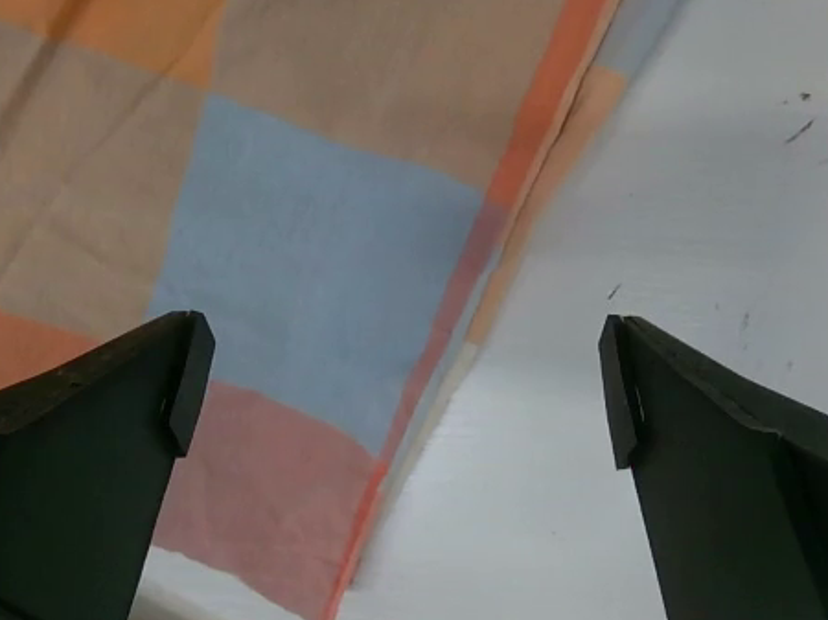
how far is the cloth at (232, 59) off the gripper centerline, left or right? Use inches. Around 2.4 inches to the left.
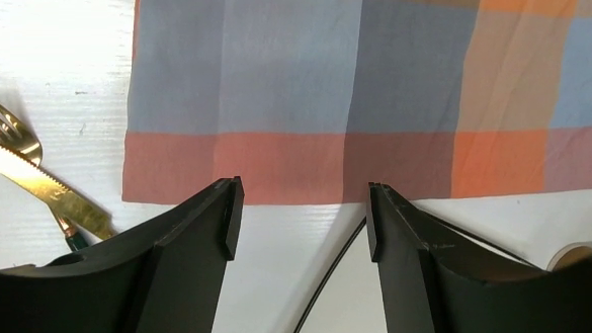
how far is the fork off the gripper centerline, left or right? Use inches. Around 7.6 inches to the left.
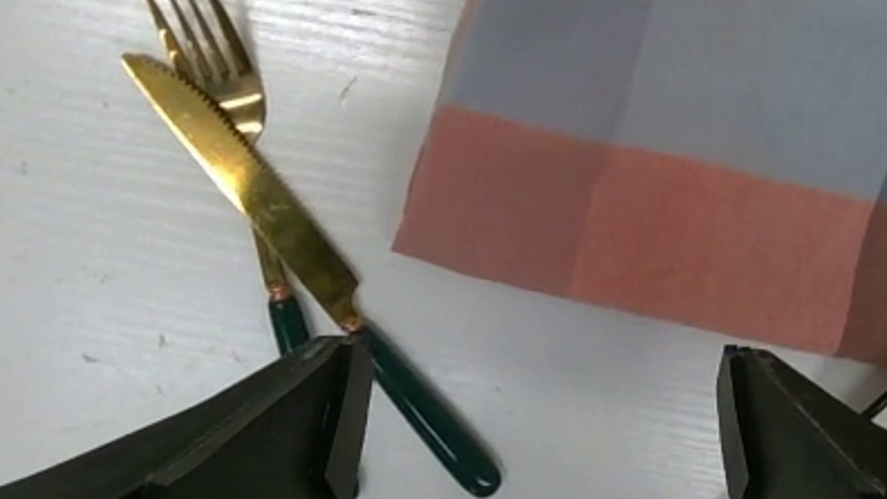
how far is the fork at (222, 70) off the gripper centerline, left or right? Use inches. Around 4.3 inches to the left.
